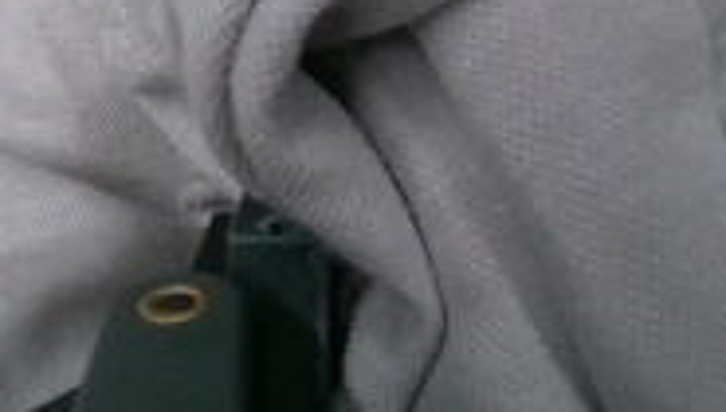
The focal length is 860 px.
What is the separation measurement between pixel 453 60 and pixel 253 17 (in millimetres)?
16

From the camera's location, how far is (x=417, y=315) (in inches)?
3.02

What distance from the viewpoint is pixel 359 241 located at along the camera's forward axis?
0.07m

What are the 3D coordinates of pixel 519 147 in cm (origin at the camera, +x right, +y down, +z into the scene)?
(1.2, -0.5, 6.6)

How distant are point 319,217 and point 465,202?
0.49 inches

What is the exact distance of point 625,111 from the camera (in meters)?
0.07

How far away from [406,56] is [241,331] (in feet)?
0.09

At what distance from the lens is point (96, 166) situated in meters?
0.10

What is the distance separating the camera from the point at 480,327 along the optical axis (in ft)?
0.24

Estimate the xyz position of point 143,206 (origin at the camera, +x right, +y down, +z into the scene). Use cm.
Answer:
(-2.6, 0.0, 10.3)

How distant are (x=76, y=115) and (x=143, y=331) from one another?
41 millimetres

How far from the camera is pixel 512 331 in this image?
0.07 metres

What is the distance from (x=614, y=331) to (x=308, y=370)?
1.07 inches

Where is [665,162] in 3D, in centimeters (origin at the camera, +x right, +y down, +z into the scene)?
(2.3, -0.3, 6.5)

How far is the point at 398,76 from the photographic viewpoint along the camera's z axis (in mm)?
74

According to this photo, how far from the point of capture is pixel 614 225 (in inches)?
2.58

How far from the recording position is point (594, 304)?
0.220 feet
